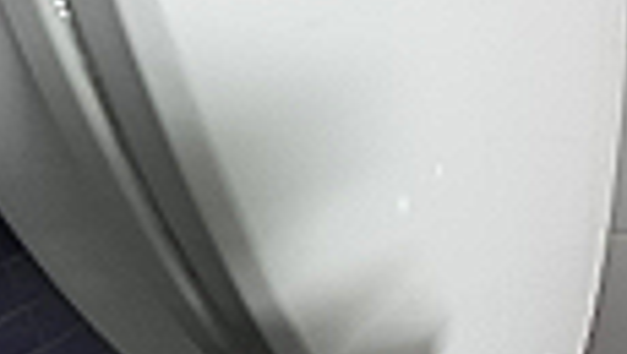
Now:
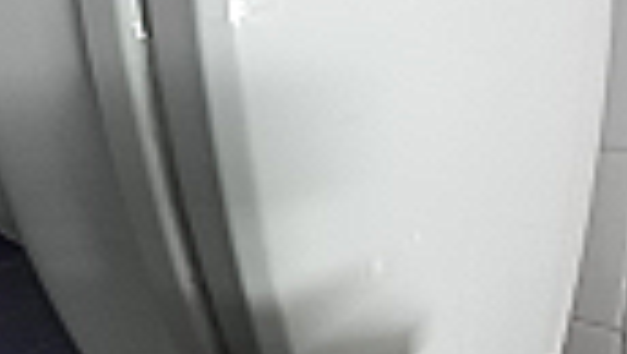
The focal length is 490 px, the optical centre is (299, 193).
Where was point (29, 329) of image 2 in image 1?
[72, 305]
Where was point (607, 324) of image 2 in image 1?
out of view
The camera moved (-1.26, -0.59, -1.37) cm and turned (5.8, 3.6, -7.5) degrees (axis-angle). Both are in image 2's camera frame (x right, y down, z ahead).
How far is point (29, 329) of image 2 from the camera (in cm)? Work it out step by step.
In image 1: (72, 305)
Lens distortion: small
With the camera's turn undone = (72, 305) rotated by (-5.8, -3.6, 7.5) degrees = (10, 328)
Parallax in x = 10 − 29 = -19 px
Pixels from centre = 10 − 299 = -289 px
Depth = (focal length × move right − pixels from centre × move ahead) / parallax = (490 × (-1.26) − (-289) × (-1.37)) / (-19) = (-617.4 − 395.93) / (-19) = -1013.33 / (-19) = 53.3 cm
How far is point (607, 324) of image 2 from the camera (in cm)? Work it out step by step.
In image 1: out of view, so can't triangulate
Estimated depth ≈ 41.4 cm
